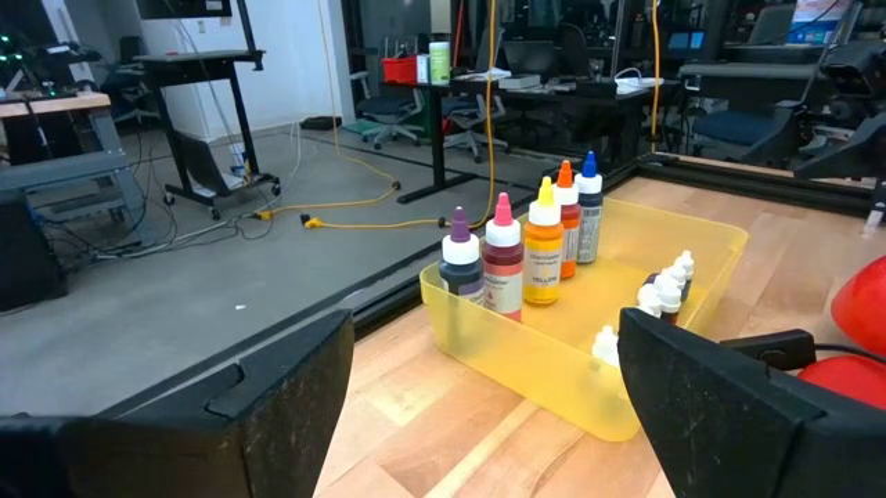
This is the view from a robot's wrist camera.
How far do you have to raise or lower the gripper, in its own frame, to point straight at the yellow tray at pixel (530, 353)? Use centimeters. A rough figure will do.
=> Shift 11 centimeters down.
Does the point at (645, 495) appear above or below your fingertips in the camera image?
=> The point at (645, 495) appears below the fingertips in the camera image.
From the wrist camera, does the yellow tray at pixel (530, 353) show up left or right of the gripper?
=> Right!
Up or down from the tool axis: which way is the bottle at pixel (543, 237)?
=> Shift down.
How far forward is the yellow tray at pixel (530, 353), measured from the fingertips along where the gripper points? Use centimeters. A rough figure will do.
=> 16 centimeters along the approach axis.
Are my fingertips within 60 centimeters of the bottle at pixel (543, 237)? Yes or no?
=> Yes.
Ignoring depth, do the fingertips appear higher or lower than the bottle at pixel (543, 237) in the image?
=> The fingertips are lower in the image.
